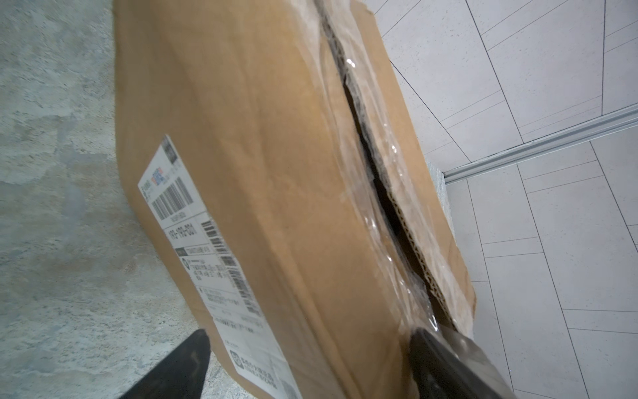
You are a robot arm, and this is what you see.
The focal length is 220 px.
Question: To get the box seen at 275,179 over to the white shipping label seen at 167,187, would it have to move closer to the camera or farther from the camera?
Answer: farther

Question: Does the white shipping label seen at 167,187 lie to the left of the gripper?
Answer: Yep

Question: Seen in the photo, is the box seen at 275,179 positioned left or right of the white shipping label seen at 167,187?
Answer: right

